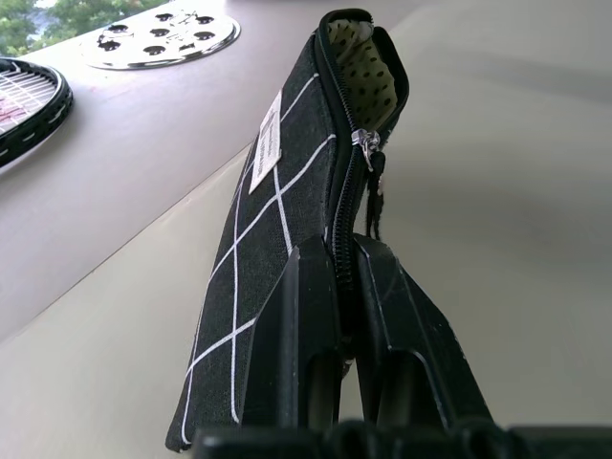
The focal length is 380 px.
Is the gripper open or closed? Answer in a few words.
Mostly closed, pinching something
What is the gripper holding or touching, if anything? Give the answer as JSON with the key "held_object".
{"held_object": "black zippered pouch with white crossing lines"}
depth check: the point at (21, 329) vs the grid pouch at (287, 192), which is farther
the point at (21, 329)
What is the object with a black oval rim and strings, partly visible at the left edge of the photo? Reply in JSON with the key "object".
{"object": "racket"}
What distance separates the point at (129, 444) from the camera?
156 mm
